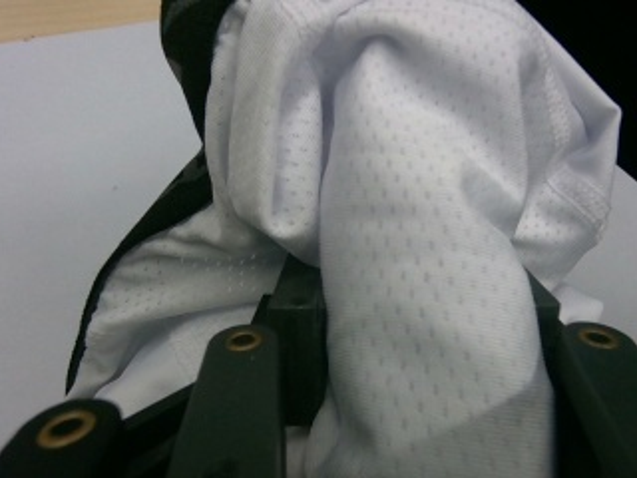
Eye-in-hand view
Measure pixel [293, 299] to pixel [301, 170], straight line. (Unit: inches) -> It comes to 1 inch.
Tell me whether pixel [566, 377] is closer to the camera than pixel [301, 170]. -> yep
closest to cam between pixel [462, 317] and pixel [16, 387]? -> Pixel [462, 317], it seems.
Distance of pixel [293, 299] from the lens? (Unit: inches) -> 3 inches.
